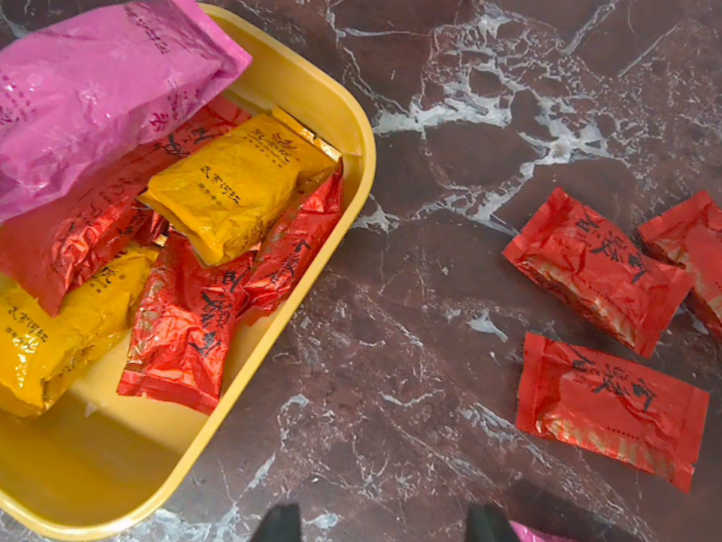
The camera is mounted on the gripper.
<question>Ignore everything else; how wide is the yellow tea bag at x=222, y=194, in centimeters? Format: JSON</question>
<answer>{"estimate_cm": 5.5}</answer>
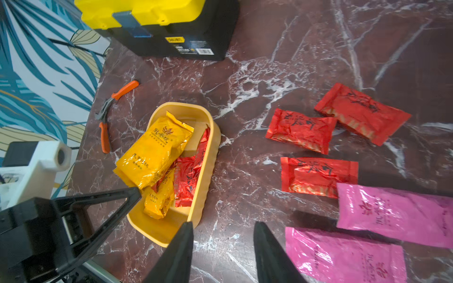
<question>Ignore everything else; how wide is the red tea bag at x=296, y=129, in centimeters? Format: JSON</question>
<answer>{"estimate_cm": 4.6}</answer>
